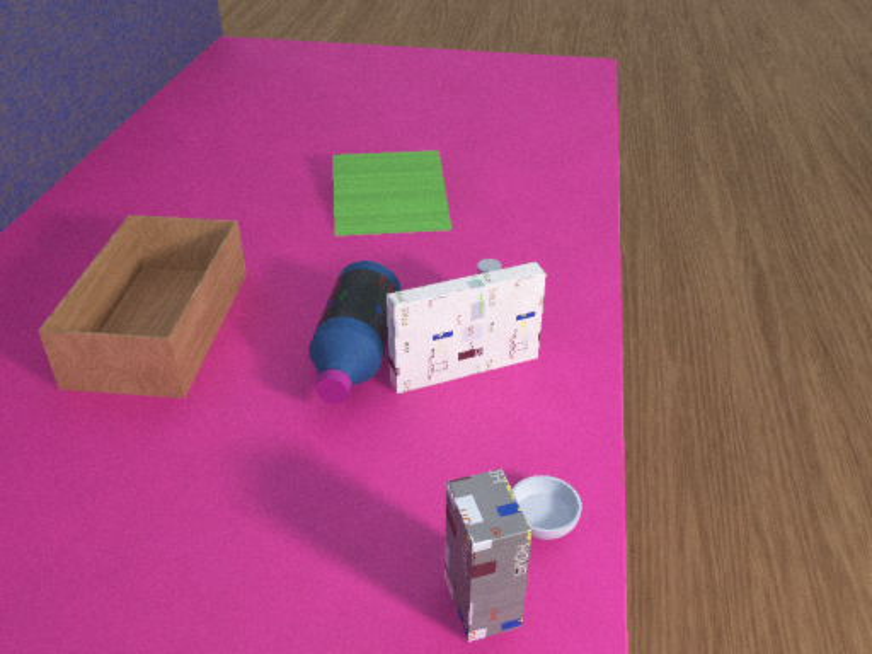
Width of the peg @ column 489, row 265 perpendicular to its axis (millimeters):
25 millimeters
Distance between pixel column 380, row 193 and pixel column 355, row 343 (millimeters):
371 millimeters
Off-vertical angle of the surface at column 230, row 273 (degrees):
0°
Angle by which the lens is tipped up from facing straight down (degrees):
53°
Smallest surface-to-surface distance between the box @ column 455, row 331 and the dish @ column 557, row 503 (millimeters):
156 millimeters
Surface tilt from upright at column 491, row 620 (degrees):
0°
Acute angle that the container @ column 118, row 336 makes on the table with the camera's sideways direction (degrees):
84°
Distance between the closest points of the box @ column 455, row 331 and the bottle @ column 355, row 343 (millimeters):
6 millimeters
